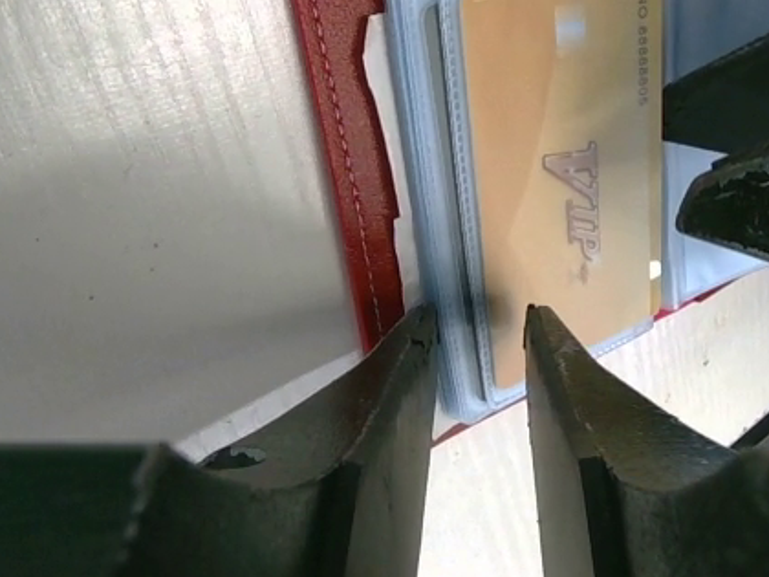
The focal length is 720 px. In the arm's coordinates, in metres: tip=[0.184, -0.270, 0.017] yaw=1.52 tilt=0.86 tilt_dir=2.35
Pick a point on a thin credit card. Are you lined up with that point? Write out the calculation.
Thin credit card: pixel (564, 63)
Going straight down, the gripper lands at: (472, 318)
Error right in the image ~ 0.022 m
Error up in the image ~ 0.051 m
Image right, in the arm's axes = (cos(yaw), sin(yaw)) = (cos(1.52), sin(1.52)) = (0.051, 0.999)
Image up, in the arm's axes = (-sin(yaw), cos(yaw)) = (-0.999, 0.051)
Move = error right * image right + error up * image up = 0.022 * (0.051, 0.999) + 0.051 * (-0.999, 0.051) = (-0.050, 0.025) m
Goal = tip + move = (0.184, -0.270) + (-0.050, 0.025) = (0.134, -0.245) m
Length of the move = sqrt((-0.050)**2 + 0.025**2) = 0.056 m
Lined up (within 0.02 m)? 0.056 >= 0.02, so no
